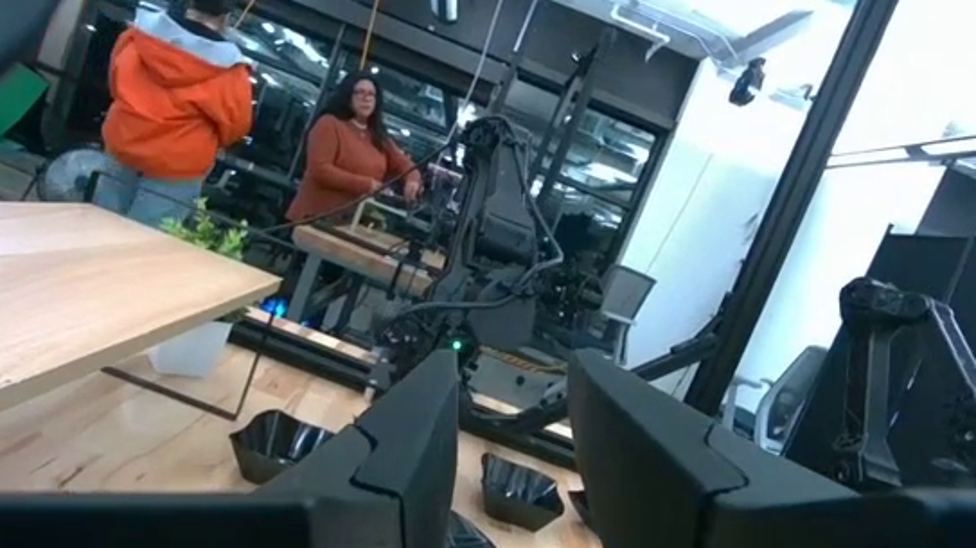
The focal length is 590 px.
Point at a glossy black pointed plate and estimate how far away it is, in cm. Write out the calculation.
Pixel: (522, 496)
Edges: (482, 482), (563, 512)
Span in pixels = √((563 − 482)² + (512 − 482)²) = 86 px
Physical span ≈ 8.3 cm
Depth = focal length × physical span / span in pixels = 590 × 8.3 / 86 = 56.9 cm
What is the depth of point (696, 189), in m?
4.278
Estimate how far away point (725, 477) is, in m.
0.061
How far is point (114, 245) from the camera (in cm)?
44.2
